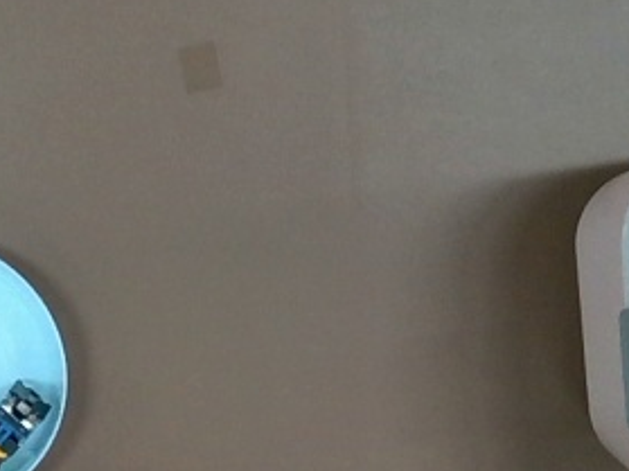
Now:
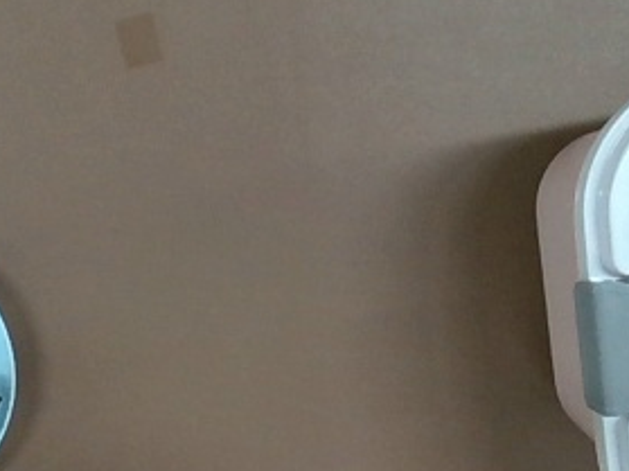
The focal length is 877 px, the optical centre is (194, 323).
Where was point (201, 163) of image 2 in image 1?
[255, 186]
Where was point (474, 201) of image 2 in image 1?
[516, 232]
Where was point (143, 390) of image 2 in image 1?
[189, 404]
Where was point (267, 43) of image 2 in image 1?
[322, 75]
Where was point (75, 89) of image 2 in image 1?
[137, 111]
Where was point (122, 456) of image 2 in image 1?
[166, 467]
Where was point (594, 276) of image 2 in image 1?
out of view
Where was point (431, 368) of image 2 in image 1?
[469, 391]
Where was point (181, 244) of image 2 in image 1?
[232, 263]
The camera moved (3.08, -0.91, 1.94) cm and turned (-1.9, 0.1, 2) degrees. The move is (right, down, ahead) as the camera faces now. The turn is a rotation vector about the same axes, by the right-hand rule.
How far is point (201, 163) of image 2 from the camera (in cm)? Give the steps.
In image 1: (255, 186)
Lens distortion: small
Without the rotation = (255, 186) rotated by (1.9, -0.1, -2) degrees = (248, 154)
Disparity in x = 248 − 201 = 47 px
Pixels from centre = 248 − 194 = 54 px
Depth = (focal length × move right − pixels from centre × move ahead) / disparity = (877 × 3.08 − 54 × 1.94) / 47 = (2701.16 − 104.76) / 47 = 2596.4 / 47 = 55.2 cm
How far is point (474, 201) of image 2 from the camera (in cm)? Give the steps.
In image 1: (516, 232)
Lens distortion: small
Without the rotation = (516, 232) rotated by (1.9, -0.1, -2) degrees = (512, 191)
Disparity in x = 512 − 474 = 38 px
Pixels from centre = 512 − 194 = 318 px
Depth = (focal length × move right − pixels from centre × move ahead) / disparity = (877 × 3.08 − 318 × 1.94) / 38 = (2701.16 − 616.92) / 38 = 2084.24 / 38 = 54.8 cm
